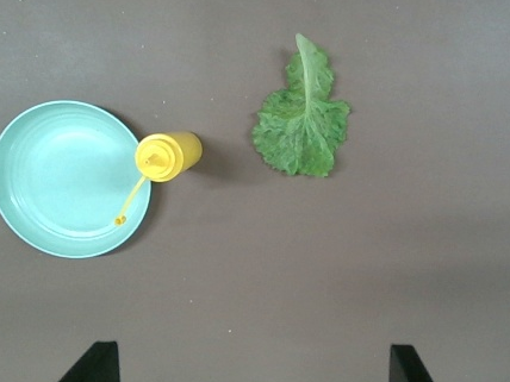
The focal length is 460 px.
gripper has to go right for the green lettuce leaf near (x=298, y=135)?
Yep.
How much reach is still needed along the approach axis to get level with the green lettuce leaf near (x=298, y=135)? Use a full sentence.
The forward distance from the fingertips along the gripper's pointing direction to the green lettuce leaf near (x=298, y=135) is 16.8 in.
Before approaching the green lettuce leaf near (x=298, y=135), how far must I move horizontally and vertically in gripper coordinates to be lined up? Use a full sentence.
The gripper should go 1.0 in to the right and 3.0 in up.
